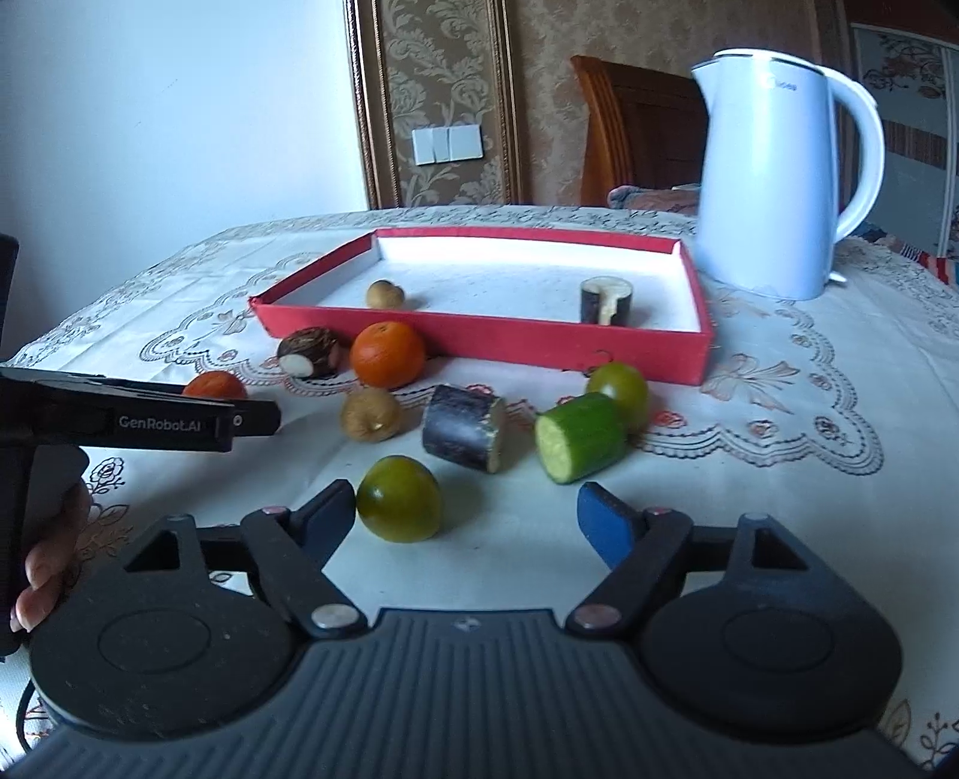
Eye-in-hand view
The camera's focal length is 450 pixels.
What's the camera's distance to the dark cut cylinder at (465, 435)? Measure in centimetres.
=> From the viewpoint of this photo, the dark cut cylinder at (465, 435) is 18.3 cm away.
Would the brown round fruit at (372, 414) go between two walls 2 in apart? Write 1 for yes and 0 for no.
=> 1
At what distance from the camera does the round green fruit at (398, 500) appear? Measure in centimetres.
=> Seen from the camera, the round green fruit at (398, 500) lies at a depth of 15.0 cm.
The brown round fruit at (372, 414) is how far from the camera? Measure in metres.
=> Looking through the camera, the brown round fruit at (372, 414) is about 0.210 m away.
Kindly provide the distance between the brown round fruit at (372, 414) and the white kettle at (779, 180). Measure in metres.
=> The distance of the brown round fruit at (372, 414) from the white kettle at (779, 180) is about 0.382 m.
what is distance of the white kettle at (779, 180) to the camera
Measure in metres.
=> The white kettle at (779, 180) is at a depth of 0.292 m.
